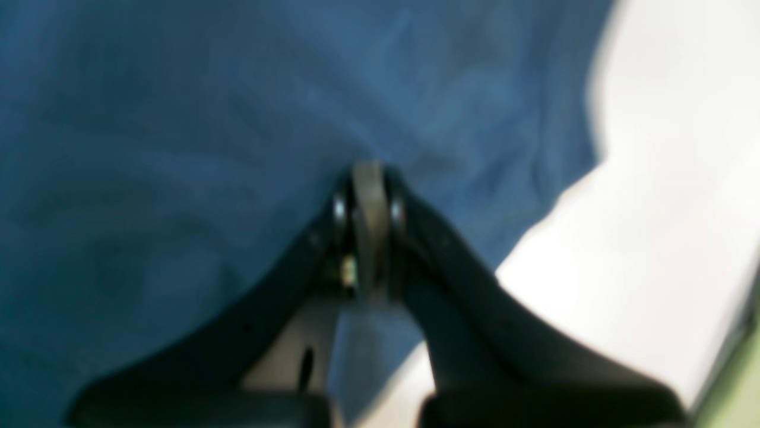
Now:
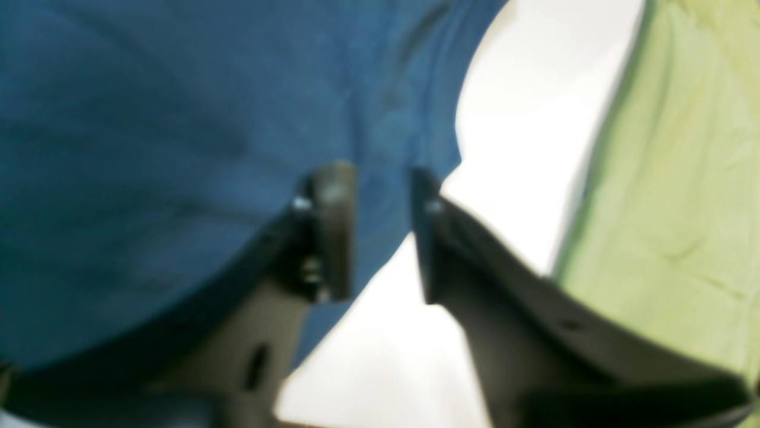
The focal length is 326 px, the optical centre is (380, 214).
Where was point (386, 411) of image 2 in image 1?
out of view
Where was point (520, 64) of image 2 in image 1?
[670, 132]
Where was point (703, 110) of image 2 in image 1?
out of view
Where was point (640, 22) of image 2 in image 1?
out of view
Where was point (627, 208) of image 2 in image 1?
out of view
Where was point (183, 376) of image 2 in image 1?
on the gripper
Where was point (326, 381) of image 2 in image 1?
out of view
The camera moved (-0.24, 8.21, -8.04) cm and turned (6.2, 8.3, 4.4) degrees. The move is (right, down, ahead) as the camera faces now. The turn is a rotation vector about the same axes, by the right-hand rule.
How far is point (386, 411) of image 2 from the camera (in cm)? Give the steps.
In image 1: out of view, so can't triangulate
Estimated depth: about 21.9 cm
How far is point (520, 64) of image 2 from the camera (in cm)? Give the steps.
In image 1: (670, 132)
Lens distortion: small
With the camera's turn undone = (670, 132) rotated by (-6.2, -8.3, -4.4) degrees = (585, 158)
Parallax in y = 158 - 64 = 94 px
Pixels from centre = 158 - 214 = -56 px
Depth = (focal length * move down - pixels from centre * move ahead) / parallax = (326 * 8.21 - (-56) * (-8.04)) / 94 = (2676.46 - 450.24) / 94 = 2226.22 / 94 = 23.7 cm
